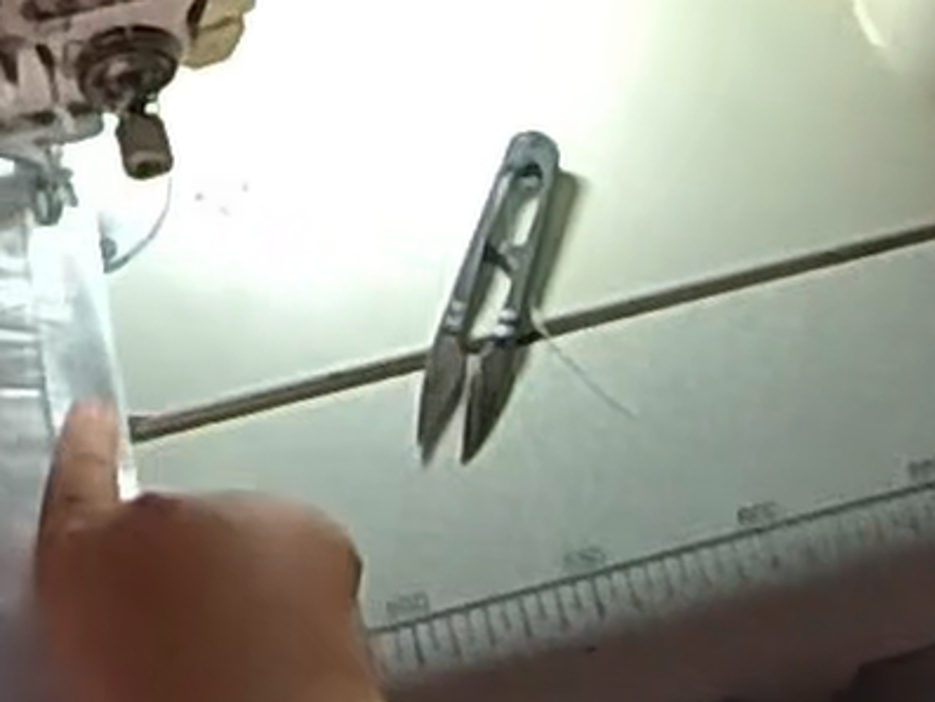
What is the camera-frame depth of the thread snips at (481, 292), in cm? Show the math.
Edge pixels: (546, 135), (429, 465)
True size parallel to the image plane ≈ 10.3 cm
Apparent size = √((546 − 429)² + (465 − 135)²) = 350 px
Focal length ≈ 1840 px
Distance = focal length × true size ÷ apparent size = 1840 × 10.3 ÷ 350 = 54.1 cm
